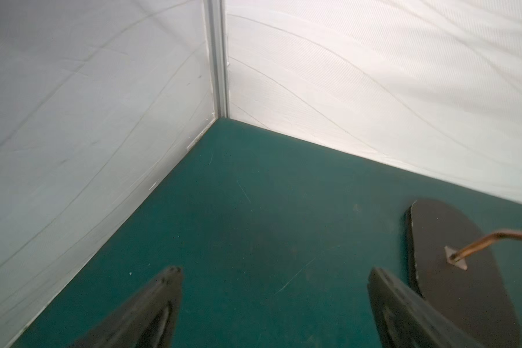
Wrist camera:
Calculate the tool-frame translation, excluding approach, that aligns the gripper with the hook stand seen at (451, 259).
right 0.253 metres, then down 0.145 metres

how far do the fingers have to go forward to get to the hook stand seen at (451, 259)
about 0.132 metres

